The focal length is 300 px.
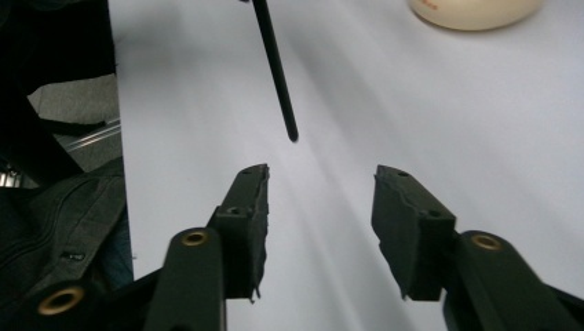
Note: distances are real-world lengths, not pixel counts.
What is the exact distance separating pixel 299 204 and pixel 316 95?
0.089 meters

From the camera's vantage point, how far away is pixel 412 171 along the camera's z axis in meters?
0.180

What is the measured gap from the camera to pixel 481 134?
18.4 centimetres

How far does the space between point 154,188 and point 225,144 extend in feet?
0.190

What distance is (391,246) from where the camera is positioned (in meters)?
0.086

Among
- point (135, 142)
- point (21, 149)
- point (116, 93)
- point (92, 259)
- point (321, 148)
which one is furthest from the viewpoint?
point (116, 93)

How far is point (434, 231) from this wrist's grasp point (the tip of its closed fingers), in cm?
5.0

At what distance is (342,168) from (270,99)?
84mm

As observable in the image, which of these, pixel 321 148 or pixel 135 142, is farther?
pixel 135 142

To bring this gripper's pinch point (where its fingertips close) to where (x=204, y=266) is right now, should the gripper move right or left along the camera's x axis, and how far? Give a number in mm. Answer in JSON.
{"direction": "left", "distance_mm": 26}

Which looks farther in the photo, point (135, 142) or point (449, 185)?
point (135, 142)

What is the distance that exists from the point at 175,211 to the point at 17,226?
0.629 ft

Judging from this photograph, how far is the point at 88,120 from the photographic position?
1.172m

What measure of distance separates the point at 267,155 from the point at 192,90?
10.3 cm

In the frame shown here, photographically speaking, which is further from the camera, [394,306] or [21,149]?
[21,149]

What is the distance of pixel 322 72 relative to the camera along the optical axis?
0.237 m

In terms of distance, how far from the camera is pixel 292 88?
0.234 metres

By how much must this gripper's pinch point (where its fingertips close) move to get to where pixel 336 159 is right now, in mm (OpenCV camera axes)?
(20, -10, 82)

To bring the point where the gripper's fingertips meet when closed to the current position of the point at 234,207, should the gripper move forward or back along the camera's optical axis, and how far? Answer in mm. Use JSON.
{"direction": "back", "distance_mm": 37}

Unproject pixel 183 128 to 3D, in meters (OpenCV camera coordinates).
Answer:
(-0.085, -0.028, 0.234)

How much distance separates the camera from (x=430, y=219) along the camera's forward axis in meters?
0.070

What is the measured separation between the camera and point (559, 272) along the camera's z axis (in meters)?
0.140

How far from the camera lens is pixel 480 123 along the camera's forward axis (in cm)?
18.8

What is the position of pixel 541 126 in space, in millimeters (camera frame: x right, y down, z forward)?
(151, -24, 179)

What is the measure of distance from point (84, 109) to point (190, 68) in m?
1.215

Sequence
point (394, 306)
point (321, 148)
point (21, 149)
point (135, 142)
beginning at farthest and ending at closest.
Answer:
1. point (21, 149)
2. point (135, 142)
3. point (321, 148)
4. point (394, 306)

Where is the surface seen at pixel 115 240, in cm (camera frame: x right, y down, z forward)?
(-17.0, 7.2, 28.6)
